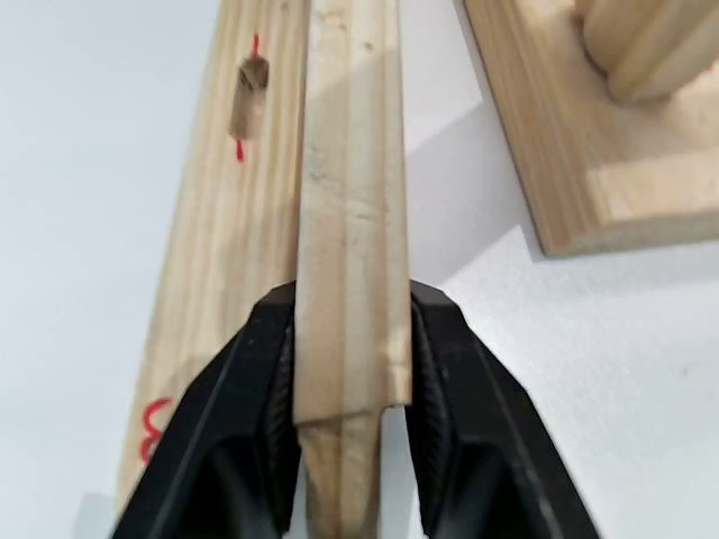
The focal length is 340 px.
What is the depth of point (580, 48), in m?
0.102
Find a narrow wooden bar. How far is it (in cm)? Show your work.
Location: (348, 203)
Opposite edges: (297, 269), (408, 269)
Size in the image = 408 − 297 = 111 px
Actual size ≈ 2.4 cm
Depth = focal length × actual size / size in the image = 340 × 2.4 / 111 = 7.4 cm
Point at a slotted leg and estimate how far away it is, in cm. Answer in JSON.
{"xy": [224, 224], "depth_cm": 10.7}
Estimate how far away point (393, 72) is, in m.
0.088
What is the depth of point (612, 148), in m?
0.093
